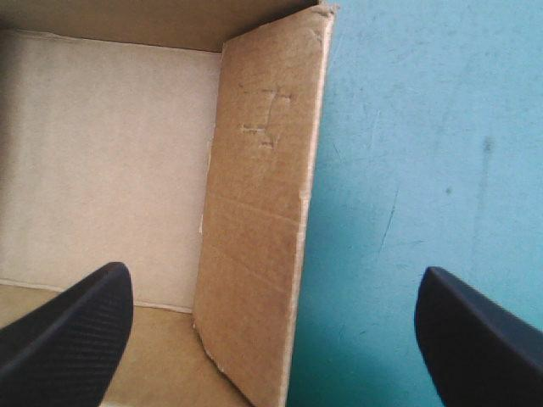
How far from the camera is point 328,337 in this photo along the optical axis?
0.915ft

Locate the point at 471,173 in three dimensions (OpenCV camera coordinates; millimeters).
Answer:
(129, -7, 272)

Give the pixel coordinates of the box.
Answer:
[264, 212]

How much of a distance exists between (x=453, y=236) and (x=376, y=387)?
110 millimetres

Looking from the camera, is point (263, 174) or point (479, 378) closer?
point (479, 378)

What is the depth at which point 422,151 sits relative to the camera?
27.5 centimetres

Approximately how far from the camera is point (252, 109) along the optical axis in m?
0.219

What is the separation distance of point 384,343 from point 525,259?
0.104 meters

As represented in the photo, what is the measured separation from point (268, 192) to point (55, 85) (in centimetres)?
19.2

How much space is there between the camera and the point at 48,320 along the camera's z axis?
86mm

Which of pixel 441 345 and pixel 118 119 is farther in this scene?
pixel 118 119

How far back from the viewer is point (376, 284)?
0.907ft

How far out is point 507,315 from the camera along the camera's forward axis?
3.66 inches

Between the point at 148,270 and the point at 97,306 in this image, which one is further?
the point at 148,270

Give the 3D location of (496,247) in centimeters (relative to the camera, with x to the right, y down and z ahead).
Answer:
(14.4, 4.1, 27.0)

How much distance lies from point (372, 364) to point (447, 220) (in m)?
0.106

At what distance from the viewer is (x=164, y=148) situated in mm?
288

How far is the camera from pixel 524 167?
26.9 cm
